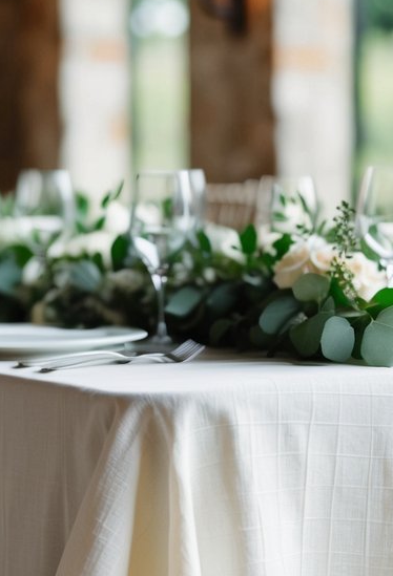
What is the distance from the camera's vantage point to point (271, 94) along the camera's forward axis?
6.57m

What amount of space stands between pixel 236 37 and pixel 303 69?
1.22ft

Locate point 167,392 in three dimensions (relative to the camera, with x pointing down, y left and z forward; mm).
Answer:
(98, 27, 1389)

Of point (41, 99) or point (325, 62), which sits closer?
point (325, 62)

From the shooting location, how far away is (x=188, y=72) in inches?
283

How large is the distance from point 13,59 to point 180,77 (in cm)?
110

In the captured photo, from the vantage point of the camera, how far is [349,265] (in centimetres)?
168

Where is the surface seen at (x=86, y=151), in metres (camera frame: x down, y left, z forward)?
(-0.73, 0.59, 8.04)

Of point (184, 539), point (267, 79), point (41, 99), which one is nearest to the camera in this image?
point (184, 539)

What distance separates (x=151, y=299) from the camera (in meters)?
2.06

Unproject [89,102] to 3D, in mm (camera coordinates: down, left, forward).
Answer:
(-997, 572, 8073)

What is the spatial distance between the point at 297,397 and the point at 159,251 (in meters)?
0.47

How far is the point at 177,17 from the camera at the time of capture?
7.90 meters

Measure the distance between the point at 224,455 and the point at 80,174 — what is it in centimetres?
668

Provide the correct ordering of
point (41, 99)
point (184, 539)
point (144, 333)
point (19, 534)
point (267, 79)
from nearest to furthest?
point (184, 539) < point (19, 534) < point (144, 333) < point (267, 79) < point (41, 99)

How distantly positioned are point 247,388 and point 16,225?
124 cm

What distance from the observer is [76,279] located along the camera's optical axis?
2189mm

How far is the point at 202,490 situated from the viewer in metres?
1.38

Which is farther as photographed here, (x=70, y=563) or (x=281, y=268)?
(x=281, y=268)

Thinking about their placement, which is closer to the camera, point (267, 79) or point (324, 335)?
point (324, 335)

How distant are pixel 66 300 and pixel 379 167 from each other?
57 cm

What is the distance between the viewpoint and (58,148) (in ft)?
26.4

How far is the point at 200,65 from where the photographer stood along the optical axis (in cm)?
704
